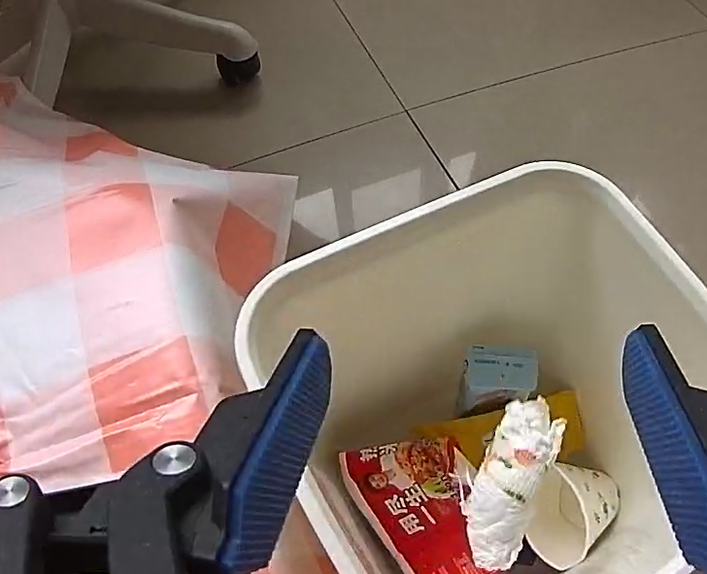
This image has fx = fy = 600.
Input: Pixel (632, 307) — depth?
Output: Estimated at 12.7 in.
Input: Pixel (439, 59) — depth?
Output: Estimated at 29.9 in.
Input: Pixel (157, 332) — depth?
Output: Estimated at 11.2 in.
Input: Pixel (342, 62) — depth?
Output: Estimated at 30.1 in.
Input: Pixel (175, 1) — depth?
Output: Estimated at 33.9 in.
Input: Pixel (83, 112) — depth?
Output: Estimated at 29.0 in.
